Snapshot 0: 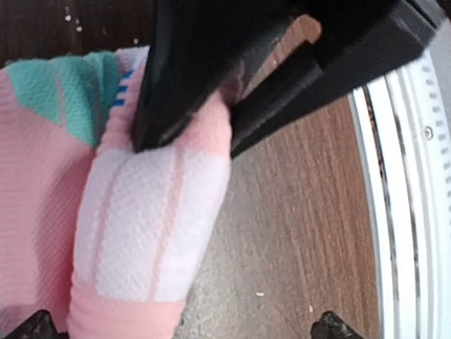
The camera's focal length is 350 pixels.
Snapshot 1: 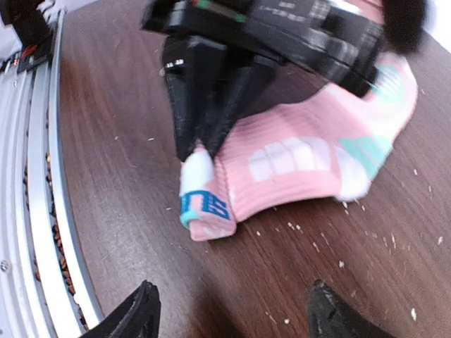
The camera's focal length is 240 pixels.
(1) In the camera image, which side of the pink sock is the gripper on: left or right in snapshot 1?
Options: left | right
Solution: left
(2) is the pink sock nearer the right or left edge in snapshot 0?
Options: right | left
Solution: left
